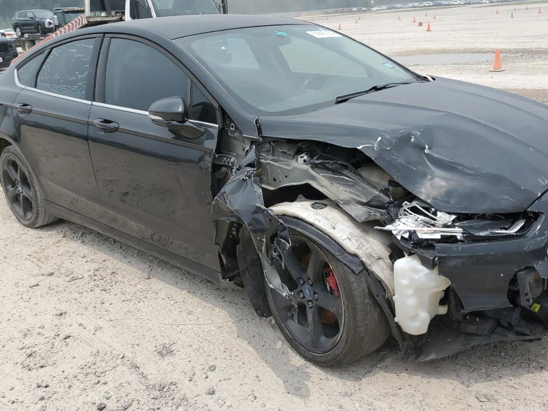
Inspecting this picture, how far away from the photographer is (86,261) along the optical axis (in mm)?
4731

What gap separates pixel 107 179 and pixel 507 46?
686 inches

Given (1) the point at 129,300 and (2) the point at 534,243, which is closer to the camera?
(2) the point at 534,243

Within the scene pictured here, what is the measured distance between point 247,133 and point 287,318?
1.02m

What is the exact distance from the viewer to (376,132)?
9.48 feet

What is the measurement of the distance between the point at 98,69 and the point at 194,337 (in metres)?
1.97

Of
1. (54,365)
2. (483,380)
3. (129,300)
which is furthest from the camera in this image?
(129,300)

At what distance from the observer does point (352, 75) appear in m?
4.00

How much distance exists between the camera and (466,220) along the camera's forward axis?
2.58 m

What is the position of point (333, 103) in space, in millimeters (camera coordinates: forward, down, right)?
(3488, -593, 346)

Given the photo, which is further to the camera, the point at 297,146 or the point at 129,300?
the point at 129,300

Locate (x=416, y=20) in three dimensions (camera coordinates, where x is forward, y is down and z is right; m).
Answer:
(44.83, -13.99, 10.78)

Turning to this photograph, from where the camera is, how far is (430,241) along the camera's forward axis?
2581 mm

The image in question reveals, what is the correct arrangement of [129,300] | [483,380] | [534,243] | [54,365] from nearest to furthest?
[534,243] < [483,380] < [54,365] < [129,300]

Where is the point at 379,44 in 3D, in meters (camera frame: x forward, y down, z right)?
(23.60, -6.39, 4.20)

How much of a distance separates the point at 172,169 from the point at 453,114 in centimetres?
164

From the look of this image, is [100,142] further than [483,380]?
Yes

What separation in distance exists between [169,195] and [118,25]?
138 cm

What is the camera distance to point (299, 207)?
118 inches

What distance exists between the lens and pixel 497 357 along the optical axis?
3051 mm

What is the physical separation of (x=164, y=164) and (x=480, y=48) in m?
17.3

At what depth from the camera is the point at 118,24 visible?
165 inches

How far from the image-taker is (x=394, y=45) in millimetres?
22613
